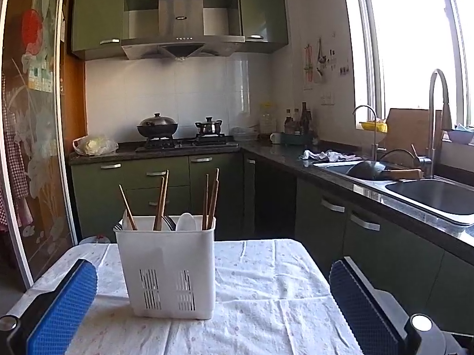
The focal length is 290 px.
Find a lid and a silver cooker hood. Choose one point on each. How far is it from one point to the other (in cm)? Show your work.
Lid: pixel (156, 120), depth ≈ 212.8 cm
Silver cooker hood: pixel (179, 38), depth ≈ 194.9 cm
Offset in the image plane ≈ 63.0 cm
Depth offset = 212.8 − 194.9 = 17.9 cm
Straight-line distance = √(offset in the image plane² + depth offset²) = √(63.0² + 17.9²) = 65.5 cm
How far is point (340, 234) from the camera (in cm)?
89.6
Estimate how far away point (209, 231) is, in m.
0.381
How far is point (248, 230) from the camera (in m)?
2.087
